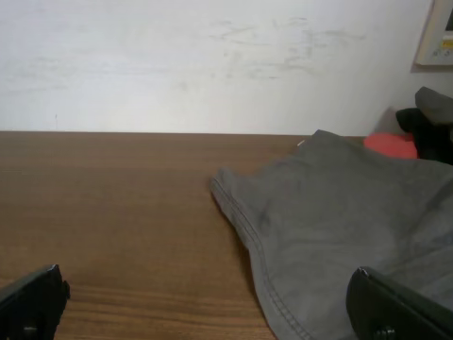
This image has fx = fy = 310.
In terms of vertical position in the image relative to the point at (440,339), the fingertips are further up.
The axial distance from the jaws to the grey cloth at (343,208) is 10.4 inches.
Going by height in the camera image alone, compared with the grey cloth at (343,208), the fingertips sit lower.
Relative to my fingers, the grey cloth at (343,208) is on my right.
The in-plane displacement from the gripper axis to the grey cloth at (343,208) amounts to 6.9 inches to the right and 5.4 inches down.
